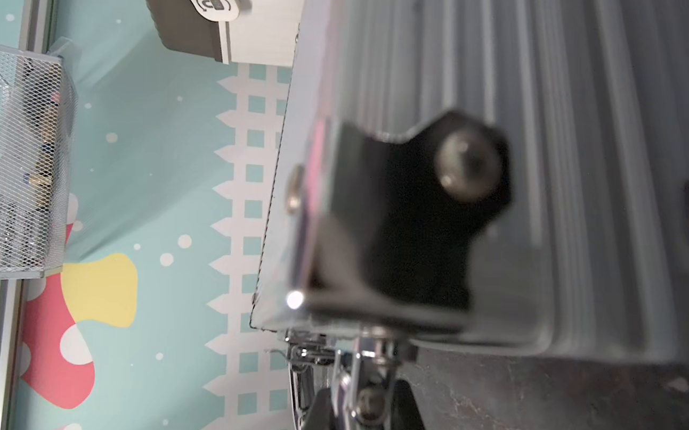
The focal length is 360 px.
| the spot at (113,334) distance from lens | 55.3 cm. |
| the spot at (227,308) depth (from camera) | 60.0 cm. |
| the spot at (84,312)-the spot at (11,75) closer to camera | The spot at (11,75). |
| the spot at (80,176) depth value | 56.7 cm. |
